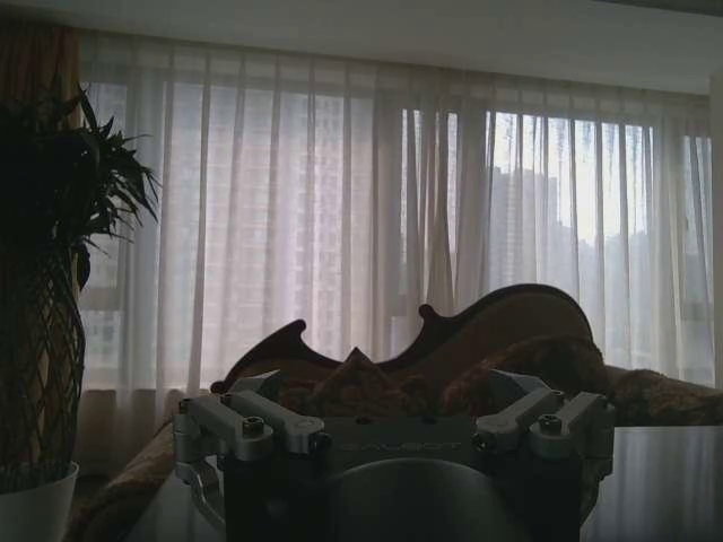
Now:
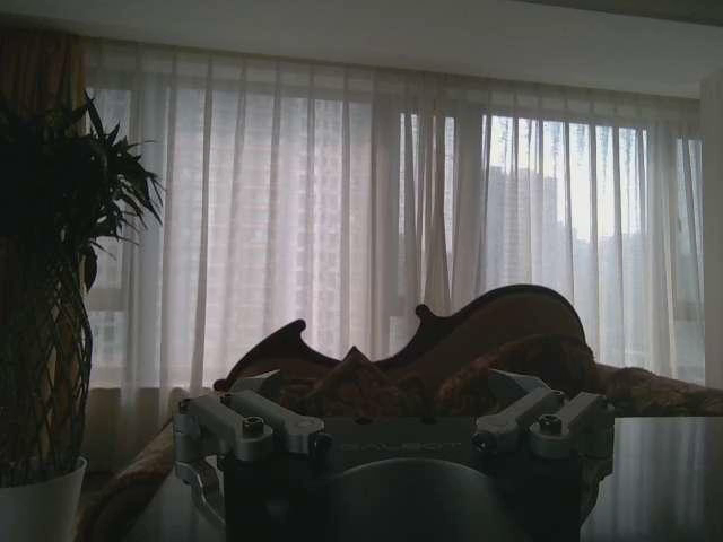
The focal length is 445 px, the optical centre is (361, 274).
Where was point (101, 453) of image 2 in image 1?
[95, 456]
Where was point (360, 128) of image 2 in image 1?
[362, 125]
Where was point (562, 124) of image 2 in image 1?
[567, 121]
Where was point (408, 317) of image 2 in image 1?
[410, 317]
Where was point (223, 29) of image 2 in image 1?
[221, 21]
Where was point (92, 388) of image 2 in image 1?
[86, 390]
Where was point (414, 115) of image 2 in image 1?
[416, 111]
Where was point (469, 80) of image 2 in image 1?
[473, 76]
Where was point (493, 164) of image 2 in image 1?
[497, 161]
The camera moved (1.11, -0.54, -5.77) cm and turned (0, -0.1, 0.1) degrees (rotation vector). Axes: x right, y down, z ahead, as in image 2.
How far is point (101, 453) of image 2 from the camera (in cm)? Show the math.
Same point in image 1: (95, 456)
Lens distortion: small
With the camera's turn undone = (95, 456) rotated by (0, 0.1, -0.1) degrees = (96, 456)
Disparity in x = 96 - 101 = -5 px, too small to triangulate
Estimated depth ≈ 233.5 cm
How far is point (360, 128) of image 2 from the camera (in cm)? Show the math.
Same point in image 1: (362, 125)
Lens distortion: small
With the camera's turn undone = (362, 125) rotated by (0, 0.1, -0.1) degrees = (363, 125)
Disparity in x = 363 - 360 = 3 px, too small to triangulate
Estimated depth ≈ 259.3 cm
